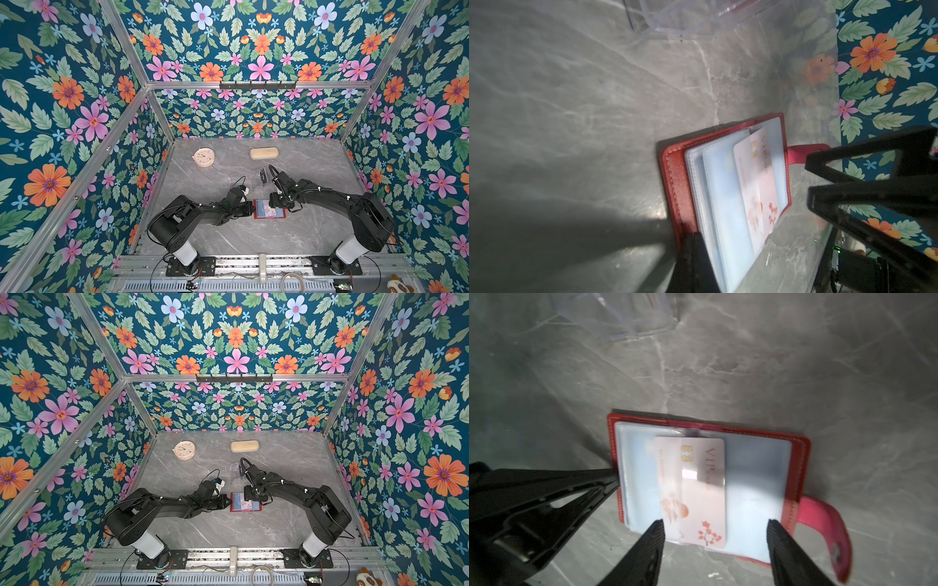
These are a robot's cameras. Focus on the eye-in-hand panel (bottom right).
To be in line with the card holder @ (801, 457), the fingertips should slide 6.0 centimetres to the right.
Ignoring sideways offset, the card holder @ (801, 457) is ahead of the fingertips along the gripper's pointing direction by 3.0 centimetres.
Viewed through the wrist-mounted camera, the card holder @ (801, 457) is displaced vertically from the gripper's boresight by 2.5 centimetres up.
